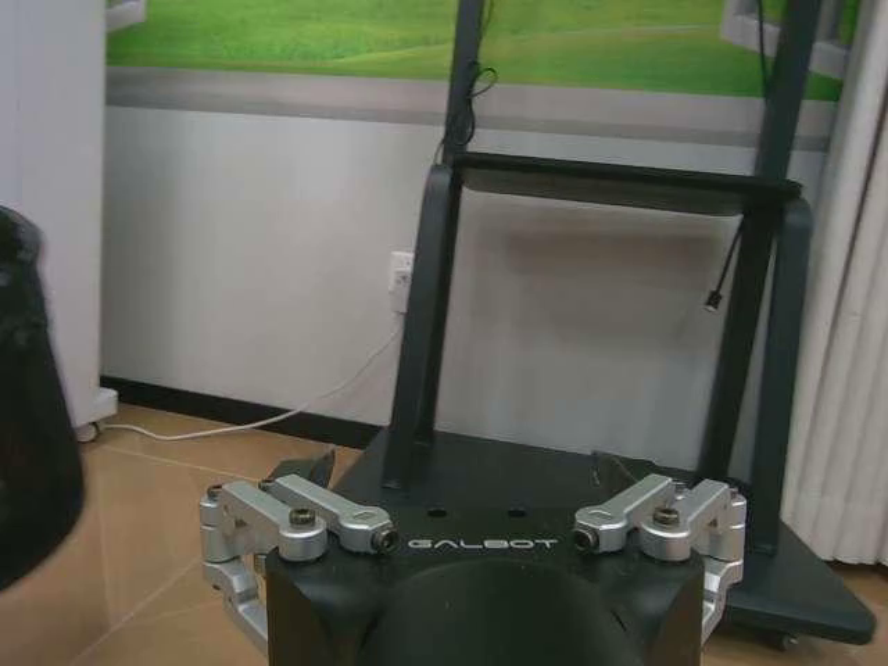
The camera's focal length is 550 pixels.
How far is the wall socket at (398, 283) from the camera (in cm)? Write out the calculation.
Actual size ≈ 12.3 cm
Edge pixels: (396, 311), (402, 251)
Size in pixels = √((402 − 396)² + (311 − 251)²) = 60 px
Distance = focal length × actual size / size in pixels = 550 × 12.3 / 60 = 112.8 cm
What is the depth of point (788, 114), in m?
0.849
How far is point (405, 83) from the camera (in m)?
1.074
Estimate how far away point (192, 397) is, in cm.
126.7
